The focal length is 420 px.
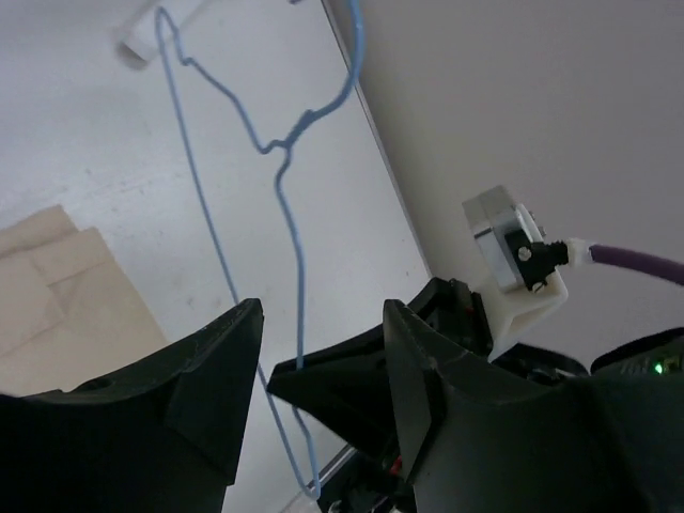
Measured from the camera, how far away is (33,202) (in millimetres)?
356

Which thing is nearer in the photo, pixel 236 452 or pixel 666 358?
pixel 236 452

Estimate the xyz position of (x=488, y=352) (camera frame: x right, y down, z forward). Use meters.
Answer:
(0.070, 0.043, 0.202)

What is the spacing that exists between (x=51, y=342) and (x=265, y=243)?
233mm

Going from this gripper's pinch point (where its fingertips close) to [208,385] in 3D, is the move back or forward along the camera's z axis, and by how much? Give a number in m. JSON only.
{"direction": "back", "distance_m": 0.059}

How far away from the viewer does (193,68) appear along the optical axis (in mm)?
462

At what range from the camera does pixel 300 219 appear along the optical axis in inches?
21.03

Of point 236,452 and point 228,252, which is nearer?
point 236,452

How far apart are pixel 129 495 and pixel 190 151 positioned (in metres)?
0.436

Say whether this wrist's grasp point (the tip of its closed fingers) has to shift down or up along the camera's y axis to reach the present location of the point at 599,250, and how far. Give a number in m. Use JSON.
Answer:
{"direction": "up", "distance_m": 0.021}

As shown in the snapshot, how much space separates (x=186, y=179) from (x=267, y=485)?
35.3cm

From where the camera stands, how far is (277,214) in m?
0.512

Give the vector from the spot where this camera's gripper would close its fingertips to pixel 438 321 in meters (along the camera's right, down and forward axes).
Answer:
(0.052, 0.013, 0.058)

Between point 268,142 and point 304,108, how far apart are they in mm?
82

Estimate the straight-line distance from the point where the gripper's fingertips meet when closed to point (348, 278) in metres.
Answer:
0.427

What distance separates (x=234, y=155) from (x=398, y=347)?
421mm

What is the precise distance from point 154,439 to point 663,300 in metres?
0.630

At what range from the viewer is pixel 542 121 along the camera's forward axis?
0.524m

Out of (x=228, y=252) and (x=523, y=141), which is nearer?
(x=228, y=252)

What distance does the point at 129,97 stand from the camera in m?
0.415

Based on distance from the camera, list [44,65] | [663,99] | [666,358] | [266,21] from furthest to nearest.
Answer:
[266,21]
[663,99]
[44,65]
[666,358]

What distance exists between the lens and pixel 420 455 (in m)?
0.086

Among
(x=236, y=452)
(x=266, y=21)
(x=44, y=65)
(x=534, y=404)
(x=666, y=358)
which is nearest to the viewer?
(x=534, y=404)

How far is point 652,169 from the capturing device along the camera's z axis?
1.529 ft

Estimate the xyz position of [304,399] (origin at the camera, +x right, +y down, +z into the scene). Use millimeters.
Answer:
(-24, 80, 246)

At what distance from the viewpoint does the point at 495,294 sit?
199 mm

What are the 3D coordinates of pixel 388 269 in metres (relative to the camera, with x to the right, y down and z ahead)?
(0.065, 0.011, 0.627)
